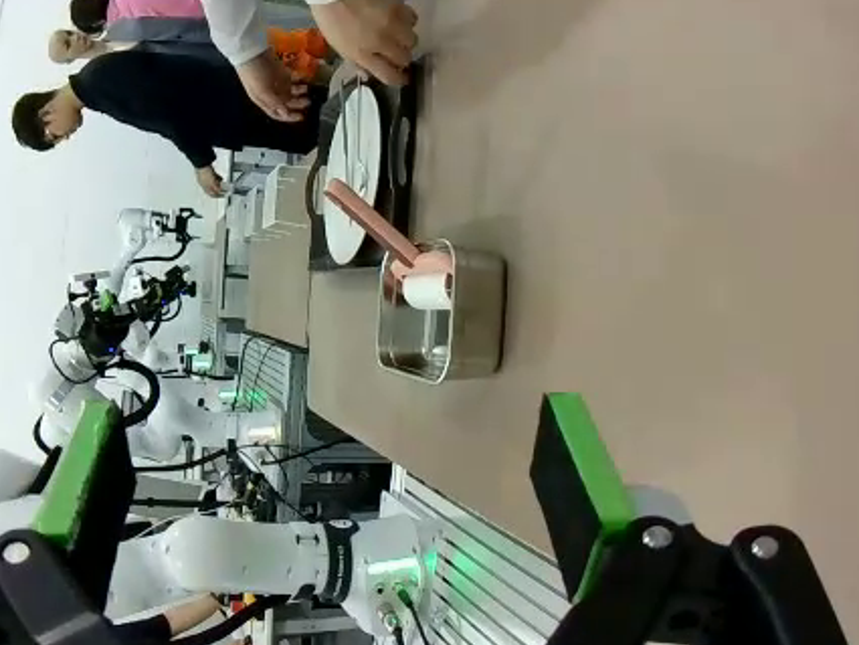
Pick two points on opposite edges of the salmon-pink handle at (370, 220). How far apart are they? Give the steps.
Physical span ≈ 10.6 cm
Edges: (327, 183), (414, 259)
Span in pixels = sqrt((414 - 327)^2 + (259 - 183)^2) = 116 px
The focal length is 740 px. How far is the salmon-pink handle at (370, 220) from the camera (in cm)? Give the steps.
Distance = focal length * physical span / span in pixels = 740 * 10.6 / 116 = 67.6 cm
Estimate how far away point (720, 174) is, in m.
0.39
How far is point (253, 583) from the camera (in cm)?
95.4
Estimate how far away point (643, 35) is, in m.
0.47
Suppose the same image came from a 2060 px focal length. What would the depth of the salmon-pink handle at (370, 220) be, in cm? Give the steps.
Distance = focal length * physical span / span in pixels = 2060 * 10.6 / 116 = 188.2 cm
